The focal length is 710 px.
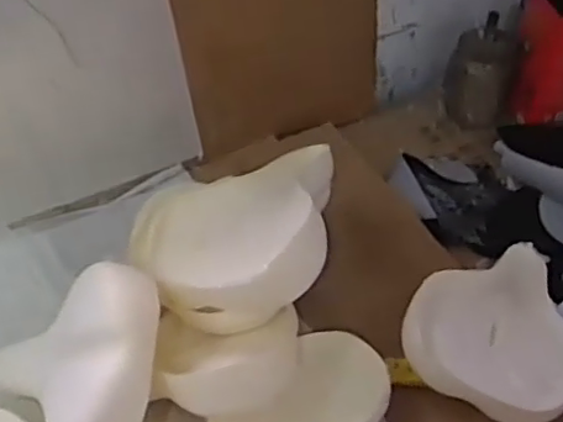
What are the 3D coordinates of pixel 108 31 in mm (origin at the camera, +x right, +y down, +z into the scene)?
(-198, -204, 862)

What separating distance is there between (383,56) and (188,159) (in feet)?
1.30

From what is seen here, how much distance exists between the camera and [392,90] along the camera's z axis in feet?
4.03

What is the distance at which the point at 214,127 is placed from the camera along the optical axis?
103.6cm

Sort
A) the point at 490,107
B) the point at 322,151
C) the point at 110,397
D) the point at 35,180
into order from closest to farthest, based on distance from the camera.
the point at 110,397, the point at 322,151, the point at 35,180, the point at 490,107

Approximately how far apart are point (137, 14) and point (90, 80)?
0.324ft

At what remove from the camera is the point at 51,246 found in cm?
96.5

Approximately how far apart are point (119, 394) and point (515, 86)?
2.558ft

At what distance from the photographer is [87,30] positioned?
85.0cm

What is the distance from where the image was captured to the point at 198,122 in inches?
40.67

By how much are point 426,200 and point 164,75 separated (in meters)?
0.39

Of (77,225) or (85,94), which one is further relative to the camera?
(77,225)

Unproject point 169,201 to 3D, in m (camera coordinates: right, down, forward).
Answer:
(-0.124, -0.008, 0.813)

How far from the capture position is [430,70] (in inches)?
48.28

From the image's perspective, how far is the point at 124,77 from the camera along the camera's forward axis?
35.71 inches

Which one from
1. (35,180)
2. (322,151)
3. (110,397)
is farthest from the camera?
(35,180)

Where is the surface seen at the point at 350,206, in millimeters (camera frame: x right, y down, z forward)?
(92, -4, 953)

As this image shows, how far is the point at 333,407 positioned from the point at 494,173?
0.52 m

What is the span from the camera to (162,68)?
3.041 ft

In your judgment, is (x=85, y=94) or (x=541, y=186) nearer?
(x=85, y=94)

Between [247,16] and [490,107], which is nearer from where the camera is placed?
[247,16]

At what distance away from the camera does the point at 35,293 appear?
3.028 ft

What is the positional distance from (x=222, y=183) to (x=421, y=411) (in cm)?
33.1
